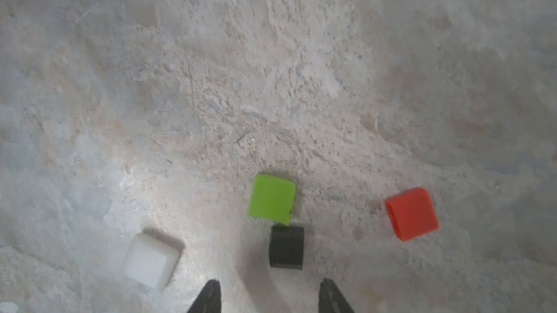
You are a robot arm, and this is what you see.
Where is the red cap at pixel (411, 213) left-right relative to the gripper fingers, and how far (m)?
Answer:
Around 0.059m to the right.
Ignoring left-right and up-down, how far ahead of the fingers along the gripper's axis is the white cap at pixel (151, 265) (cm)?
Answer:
About 1.6cm.
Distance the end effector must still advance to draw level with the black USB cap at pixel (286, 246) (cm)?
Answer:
1.5cm.
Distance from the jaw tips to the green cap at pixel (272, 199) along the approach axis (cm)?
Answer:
2.2cm ahead.
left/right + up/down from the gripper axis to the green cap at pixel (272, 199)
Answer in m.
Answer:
You'd move 0.001m to the right and 0.024m up.
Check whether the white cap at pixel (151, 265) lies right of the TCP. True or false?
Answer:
false
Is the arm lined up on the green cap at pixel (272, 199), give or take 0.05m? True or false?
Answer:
true
